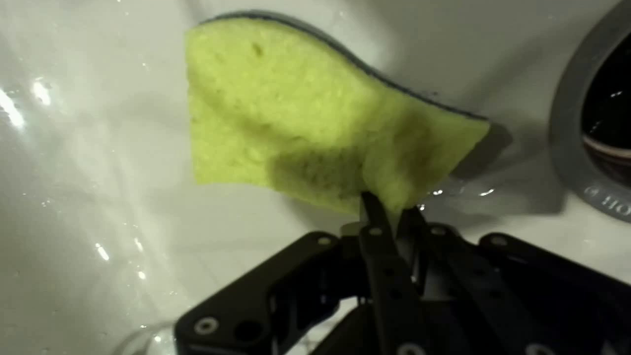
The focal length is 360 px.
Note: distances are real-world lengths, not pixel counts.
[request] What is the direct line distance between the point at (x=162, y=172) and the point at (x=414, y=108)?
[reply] 14.1 cm
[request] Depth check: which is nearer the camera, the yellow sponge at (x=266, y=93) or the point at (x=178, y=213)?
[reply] the yellow sponge at (x=266, y=93)
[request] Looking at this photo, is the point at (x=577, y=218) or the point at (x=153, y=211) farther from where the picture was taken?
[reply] the point at (x=153, y=211)
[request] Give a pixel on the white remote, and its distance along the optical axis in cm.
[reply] No white remote in view, so I can't say.
